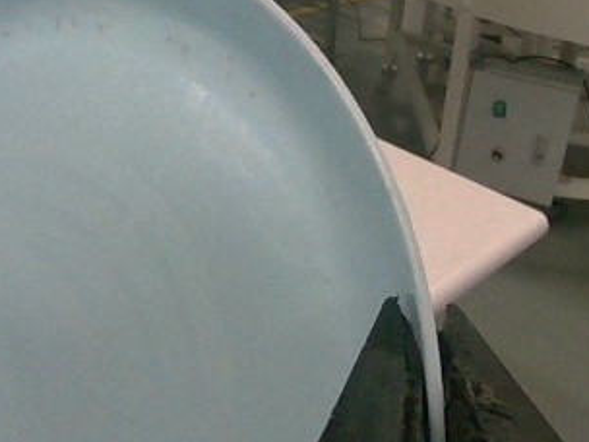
- the blue tray at pixel (45,287)/point (419,402) closer to camera: Point (419,402).
- point (285,125) depth from viewpoint: 0.12 metres.
- distance between point (305,125) and the blue tray at pixel (45,287): 0.06 metres.
- point (148,313)/point (361,264) farther from lens: Point (148,313).
